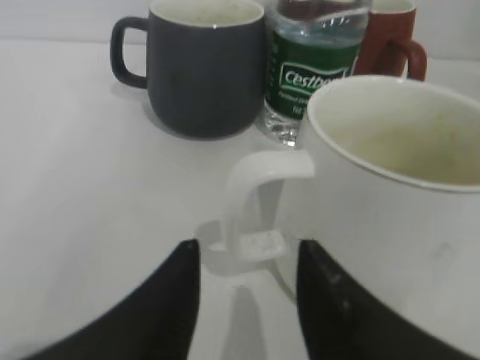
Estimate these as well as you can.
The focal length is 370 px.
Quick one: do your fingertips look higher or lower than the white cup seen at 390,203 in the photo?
In the photo, the fingertips appear lower than the white cup seen at 390,203.
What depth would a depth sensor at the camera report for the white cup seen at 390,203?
Estimated at 11.8 centimetres.
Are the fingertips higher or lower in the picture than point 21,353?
The fingertips are higher in the picture.
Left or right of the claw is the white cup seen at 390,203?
For the white cup seen at 390,203, it's right.
